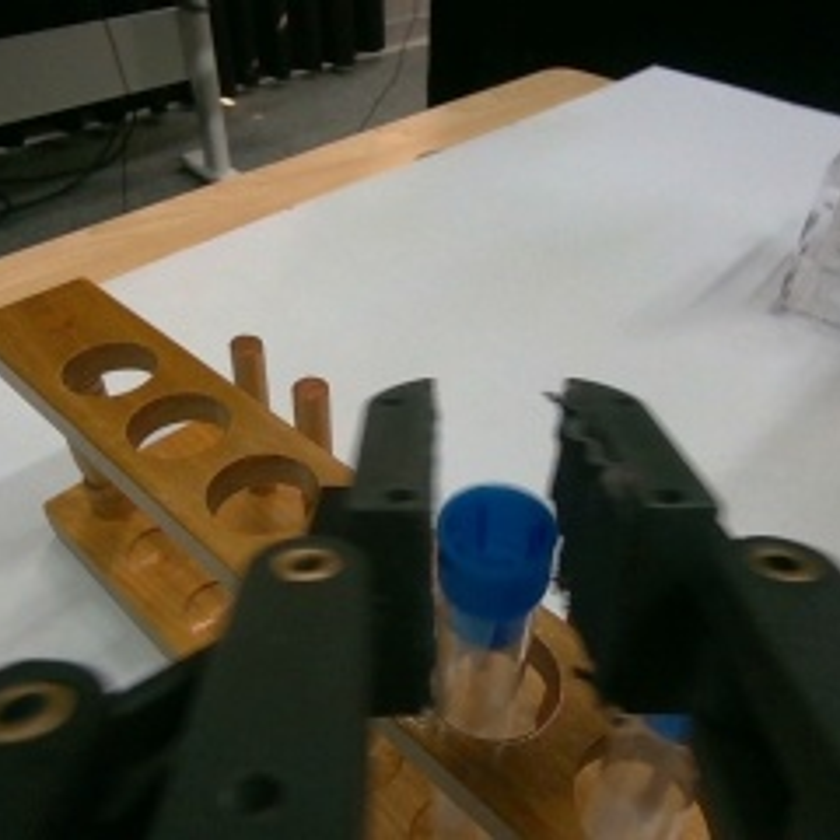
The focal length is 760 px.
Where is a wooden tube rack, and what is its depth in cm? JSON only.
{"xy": [201, 481], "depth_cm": 15.7}
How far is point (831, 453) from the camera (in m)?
0.296
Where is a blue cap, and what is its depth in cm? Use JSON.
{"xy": [495, 523], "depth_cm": 9.3}
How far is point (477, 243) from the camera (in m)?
0.414
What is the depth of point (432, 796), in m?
0.174
